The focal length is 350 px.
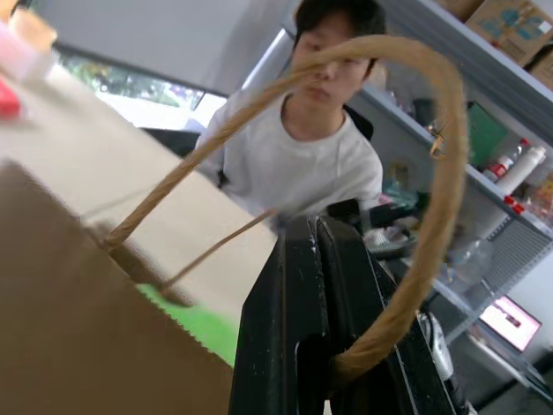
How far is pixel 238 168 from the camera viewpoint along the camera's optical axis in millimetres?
873

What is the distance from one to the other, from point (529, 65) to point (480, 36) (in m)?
0.21

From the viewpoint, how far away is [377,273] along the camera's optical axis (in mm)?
70

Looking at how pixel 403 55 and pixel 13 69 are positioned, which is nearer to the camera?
pixel 403 55

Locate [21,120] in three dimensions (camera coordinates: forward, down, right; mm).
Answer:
(456, -115, -337)

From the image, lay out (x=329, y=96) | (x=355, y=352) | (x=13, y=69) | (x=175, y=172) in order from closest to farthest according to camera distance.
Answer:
(x=355, y=352)
(x=175, y=172)
(x=13, y=69)
(x=329, y=96)

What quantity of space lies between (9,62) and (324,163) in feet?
1.93

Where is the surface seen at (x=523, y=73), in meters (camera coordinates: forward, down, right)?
(1.242, -0.485, 0.893)

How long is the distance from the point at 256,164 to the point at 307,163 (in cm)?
12.6

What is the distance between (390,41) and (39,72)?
60.2 cm

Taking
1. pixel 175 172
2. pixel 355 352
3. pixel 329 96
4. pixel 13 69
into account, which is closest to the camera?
pixel 355 352

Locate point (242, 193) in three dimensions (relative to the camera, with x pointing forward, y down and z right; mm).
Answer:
(912, -36, -88)

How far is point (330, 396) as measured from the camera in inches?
2.42

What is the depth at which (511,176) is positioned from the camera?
4.563ft

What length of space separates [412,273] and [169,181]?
0.10 metres

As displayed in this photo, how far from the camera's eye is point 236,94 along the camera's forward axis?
32.50 inches

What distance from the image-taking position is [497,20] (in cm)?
127.0

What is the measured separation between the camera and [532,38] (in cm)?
125.0

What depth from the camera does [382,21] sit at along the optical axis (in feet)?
2.09

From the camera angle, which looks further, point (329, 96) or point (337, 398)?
point (329, 96)

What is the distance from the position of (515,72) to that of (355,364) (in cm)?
155.7

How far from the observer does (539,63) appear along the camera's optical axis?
4.124 ft

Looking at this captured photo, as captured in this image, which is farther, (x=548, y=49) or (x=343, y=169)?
(x=548, y=49)
